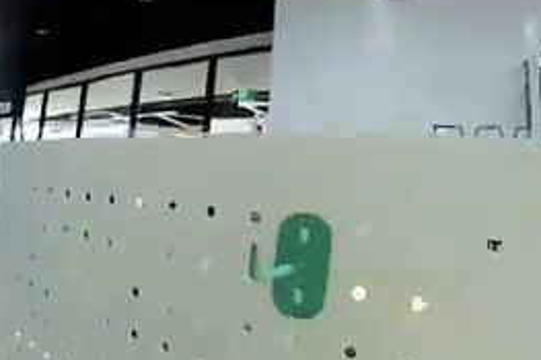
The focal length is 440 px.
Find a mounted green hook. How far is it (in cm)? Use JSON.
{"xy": [299, 266], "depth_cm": 18.1}
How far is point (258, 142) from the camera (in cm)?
19.9
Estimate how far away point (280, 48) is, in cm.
291.9
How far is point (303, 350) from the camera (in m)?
0.18
